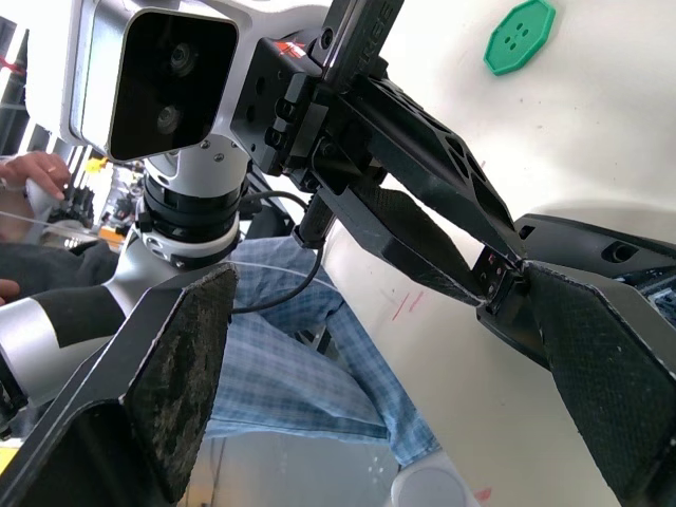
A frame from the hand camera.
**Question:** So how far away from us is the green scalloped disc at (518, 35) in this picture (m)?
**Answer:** 0.255 meters or so.

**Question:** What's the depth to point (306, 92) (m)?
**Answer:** 0.123 meters.

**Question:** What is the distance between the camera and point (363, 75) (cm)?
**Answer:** Looks like 13.1 centimeters.

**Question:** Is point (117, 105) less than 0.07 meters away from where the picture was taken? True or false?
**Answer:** false

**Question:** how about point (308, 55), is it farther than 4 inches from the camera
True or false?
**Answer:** true

